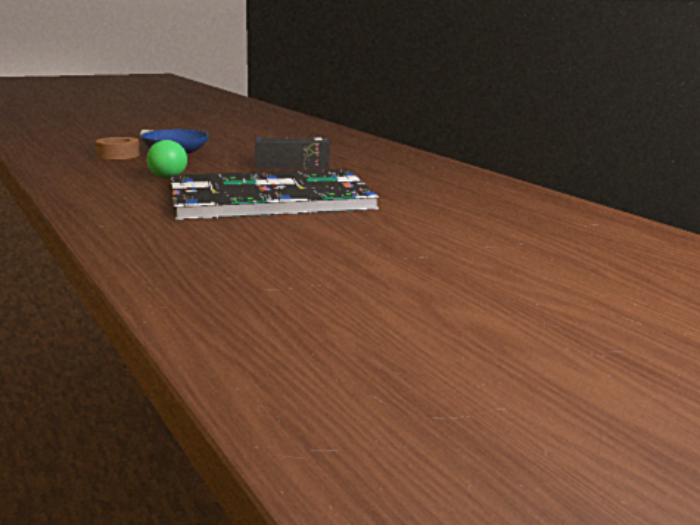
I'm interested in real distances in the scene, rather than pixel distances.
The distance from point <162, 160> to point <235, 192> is 12.7 centimeters.
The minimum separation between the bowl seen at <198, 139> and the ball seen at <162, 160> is 9.4 centimeters.
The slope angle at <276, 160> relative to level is 90°.
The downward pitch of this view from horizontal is 19°.
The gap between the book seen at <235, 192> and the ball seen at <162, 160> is 1.8 centimeters.
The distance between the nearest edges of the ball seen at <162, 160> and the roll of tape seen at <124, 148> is 10.4 centimeters.
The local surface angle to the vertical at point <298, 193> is 89°.
